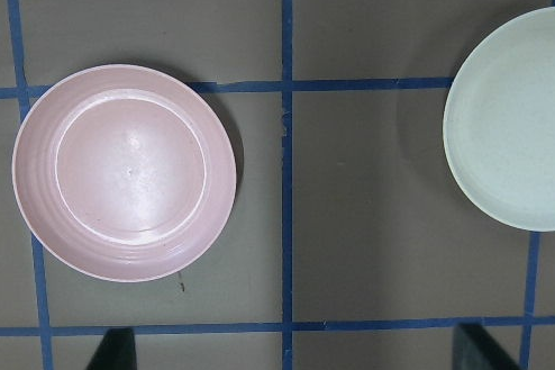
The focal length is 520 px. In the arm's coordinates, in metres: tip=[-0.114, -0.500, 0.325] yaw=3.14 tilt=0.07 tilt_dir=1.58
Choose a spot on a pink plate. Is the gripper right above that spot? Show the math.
Pink plate: at (124, 172)
Where the gripper would land: (263, 146)
Offset right in the image ~ -0.132 m
Offset up in the image ~ -0.023 m
Image right, in the arm's axes = (cos(yaw), sin(yaw)) = (cos(3.14), sin(3.14)) = (-1.000, 0.002)
Image up, in the arm's axes = (-sin(yaw), cos(yaw)) = (-0.002, -1.000)
Move = offset right * image right + offset up * image up = -0.132 * (-1.000, 0.002) + (-0.023) * (-0.002, -1.000) = (0.132, 0.023) m
Target = tip + move = (-0.114, -0.500) + (0.132, 0.023) = (0.018, -0.477) m
Length of the move = sqrt(0.132**2 + 0.023**2) = 0.134 m
Lined up (within 0.02 m)? 0.134 >= 0.02, so no
